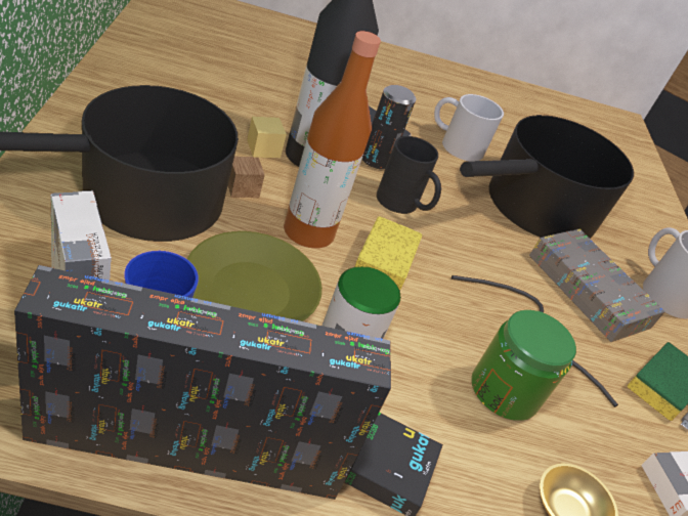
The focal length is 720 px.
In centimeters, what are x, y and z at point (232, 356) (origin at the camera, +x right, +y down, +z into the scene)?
(-9.2, 8.1, 58.6)

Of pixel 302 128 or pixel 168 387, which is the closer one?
pixel 168 387

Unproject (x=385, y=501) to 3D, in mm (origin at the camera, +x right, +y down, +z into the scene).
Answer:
(42, 249, 734)

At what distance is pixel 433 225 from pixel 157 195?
441mm

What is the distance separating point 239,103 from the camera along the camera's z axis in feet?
4.022

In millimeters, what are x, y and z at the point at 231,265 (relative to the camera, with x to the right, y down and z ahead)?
(-146, 10, 927)

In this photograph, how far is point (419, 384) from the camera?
0.870 metres

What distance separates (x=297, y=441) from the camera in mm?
662

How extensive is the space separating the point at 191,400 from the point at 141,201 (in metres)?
0.340

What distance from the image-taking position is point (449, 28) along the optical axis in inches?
60.18

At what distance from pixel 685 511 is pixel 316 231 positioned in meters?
0.548

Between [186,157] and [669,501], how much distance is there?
2.536 feet

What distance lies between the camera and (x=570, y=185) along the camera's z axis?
109.5 centimetres

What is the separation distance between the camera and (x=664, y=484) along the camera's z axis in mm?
834

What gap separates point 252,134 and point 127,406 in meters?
0.589

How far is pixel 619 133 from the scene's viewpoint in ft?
4.997

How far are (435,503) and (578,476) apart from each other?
0.576ft

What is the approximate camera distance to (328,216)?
38.00 inches

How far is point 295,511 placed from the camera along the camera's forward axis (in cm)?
70.6
